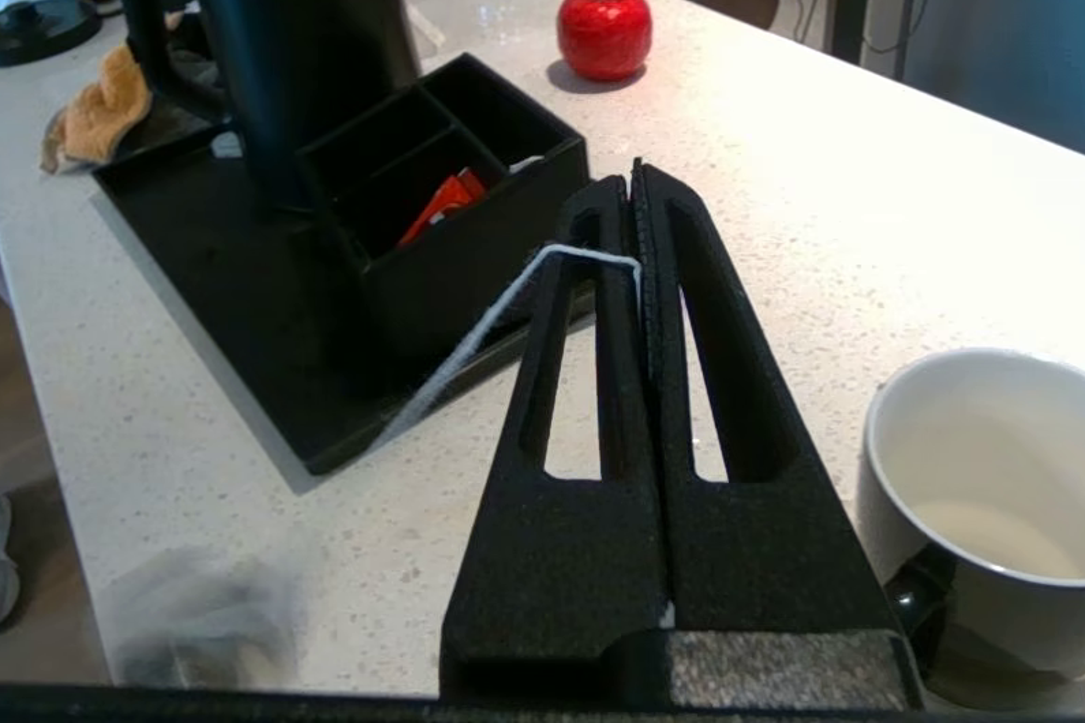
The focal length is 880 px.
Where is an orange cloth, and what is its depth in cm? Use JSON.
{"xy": [97, 108], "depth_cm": 70.5}
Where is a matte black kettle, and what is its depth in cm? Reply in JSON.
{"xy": [281, 15], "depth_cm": 51.2}
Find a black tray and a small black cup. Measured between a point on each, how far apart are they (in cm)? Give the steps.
Black tray: at (227, 329), depth: about 50.0 cm
Small black cup: at (1028, 506), depth: about 29.8 cm
Difference in the image plane: about 35.2 cm
Depth difference = 50.0 - 29.8 = 20.2 cm
Total distance = sqrt(difference in the image plane^2 + depth difference^2) = sqrt(35.2^2 + 20.2^2) = 40.6 cm
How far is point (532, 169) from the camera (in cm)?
41.8
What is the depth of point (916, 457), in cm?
30.5
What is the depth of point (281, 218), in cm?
58.9
